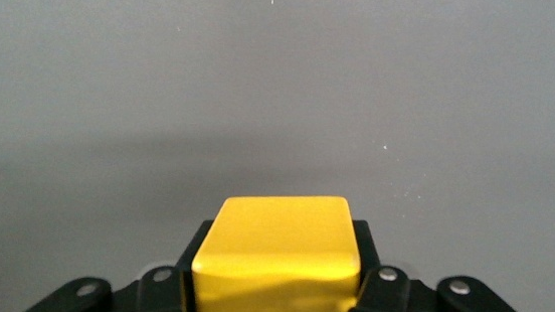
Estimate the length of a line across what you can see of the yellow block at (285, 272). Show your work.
True span ~ 4.9 cm
Edge pixels: (193, 272), (359, 272)
Span in pixels = 359 - 193 = 166 px
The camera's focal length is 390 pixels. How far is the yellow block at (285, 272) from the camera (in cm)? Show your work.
Distance from the camera = focal length * true span / span in pixels = 390 * 4.9 / 166 = 11.5 cm
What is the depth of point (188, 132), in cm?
50.9
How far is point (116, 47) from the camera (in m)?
0.487
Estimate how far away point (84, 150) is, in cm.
51.6
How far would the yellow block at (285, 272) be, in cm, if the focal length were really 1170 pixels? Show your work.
Distance from the camera = focal length * true span / span in pixels = 1170 * 4.9 / 166 = 34.5 cm
